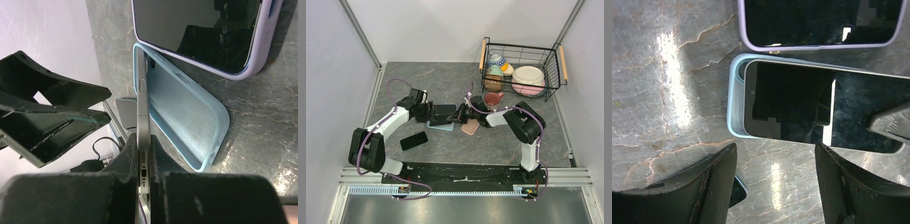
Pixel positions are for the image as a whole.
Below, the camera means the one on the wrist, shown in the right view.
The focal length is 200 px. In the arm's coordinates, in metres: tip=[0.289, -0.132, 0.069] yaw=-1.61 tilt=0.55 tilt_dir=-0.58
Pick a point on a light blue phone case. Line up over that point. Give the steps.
Light blue phone case: pixel (736, 97)
Going straight down, the gripper lands at: (764, 129)
Offset right in the picture ≈ -0.020 m
Offset up in the picture ≈ 0.025 m
Picture right, in the arm's axes = (cos(yaw), sin(yaw)) = (cos(-1.61), sin(-1.61)) = (-0.039, -0.999)
Picture up, in the arm's axes = (-sin(yaw), cos(yaw)) = (0.999, -0.039)
Move = offset right * picture right + offset up * picture up = -0.020 * (-0.039, -0.999) + 0.025 * (0.999, -0.039) = (0.026, 0.019) m
Goal = tip + move = (0.289, -0.132) + (0.026, 0.019) = (0.315, -0.113) m
Distance to move = sqrt(0.026^2 + 0.019^2) = 0.032 m
Lined up already (within 0.02 m)? 0.032 >= 0.02, so no
